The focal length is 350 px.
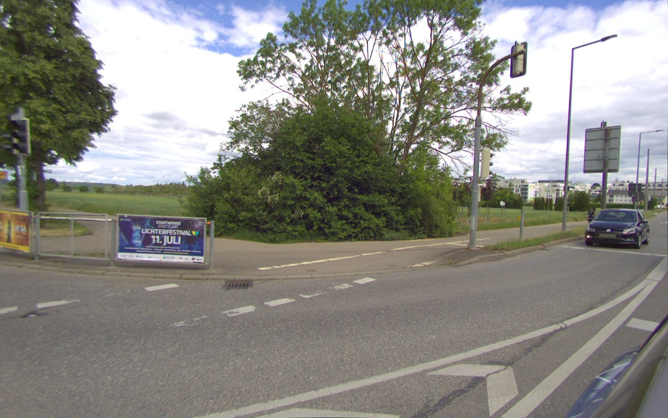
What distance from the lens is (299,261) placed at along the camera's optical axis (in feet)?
27.6

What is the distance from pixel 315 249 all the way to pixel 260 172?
216 inches

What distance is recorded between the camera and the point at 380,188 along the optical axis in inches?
650

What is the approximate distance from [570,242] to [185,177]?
1641 centimetres

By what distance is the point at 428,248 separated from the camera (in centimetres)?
1072

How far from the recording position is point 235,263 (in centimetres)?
791

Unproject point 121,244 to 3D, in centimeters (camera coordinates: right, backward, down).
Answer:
(-428, -710, 77)

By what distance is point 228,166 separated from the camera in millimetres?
14845

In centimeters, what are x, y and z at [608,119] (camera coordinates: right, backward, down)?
(2207, -2734, -652)

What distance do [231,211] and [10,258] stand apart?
23.3ft

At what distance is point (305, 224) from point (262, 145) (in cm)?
388

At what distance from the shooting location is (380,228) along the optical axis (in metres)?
14.7

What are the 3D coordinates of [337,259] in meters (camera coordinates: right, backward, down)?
(0.21, -8.84, 1.34)

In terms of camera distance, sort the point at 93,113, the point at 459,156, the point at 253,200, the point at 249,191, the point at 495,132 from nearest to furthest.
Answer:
the point at 253,200 < the point at 249,191 < the point at 93,113 < the point at 495,132 < the point at 459,156

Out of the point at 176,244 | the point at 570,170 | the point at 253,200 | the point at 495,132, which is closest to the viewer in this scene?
the point at 176,244

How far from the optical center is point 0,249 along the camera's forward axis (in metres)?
8.94

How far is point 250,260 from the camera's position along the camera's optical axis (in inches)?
327

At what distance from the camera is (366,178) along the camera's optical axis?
46.9 feet

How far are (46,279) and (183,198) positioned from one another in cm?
942

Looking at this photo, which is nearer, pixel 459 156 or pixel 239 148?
pixel 239 148

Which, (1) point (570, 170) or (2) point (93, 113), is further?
(1) point (570, 170)

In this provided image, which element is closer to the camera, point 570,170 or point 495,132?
point 495,132

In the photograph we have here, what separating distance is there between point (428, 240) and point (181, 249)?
10641 millimetres
